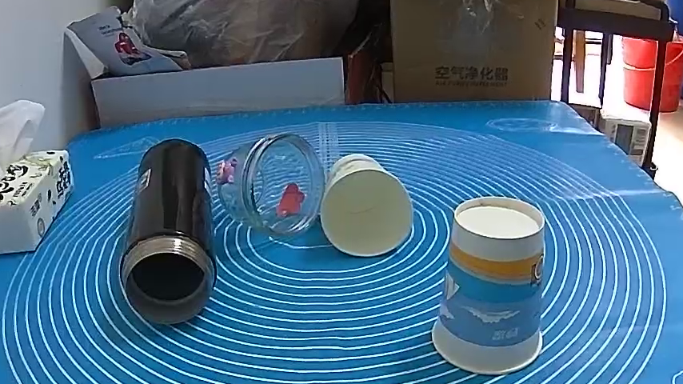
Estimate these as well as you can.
Query: If the blue-and-white paper cup @ (491, 287) drifted to the left in the image and the black trolley @ (618, 22) didn't move, would the two get closer horizontally?
1: yes
2: no
Result: 2
Query: From the viewpoint of someone looking back toward the camera, is the white paper cup @ (367, 205) right of the black flask @ (171, 231)?
1: yes
2: no
Result: 2
Query: The arm nudges the white paper cup @ (367, 205) directly toward the blue-and-white paper cup @ (491, 287). In which image direction does the white paper cup @ (367, 205) move, left or right?
1: left
2: right
Result: 2
Query: A robot ignoring depth compares the image sizes of the black flask @ (171, 231) and the black trolley @ (618, 22). Would it underestimate or overestimate the true size of the black flask @ (171, 231) relative to the black trolley @ (618, 22)?
1: overestimate
2: underestimate
Result: 1
Query: Dragging both straight at the camera, does the white paper cup @ (367, 205) reach it before the black trolley @ (618, 22)?
1: yes
2: no
Result: 1
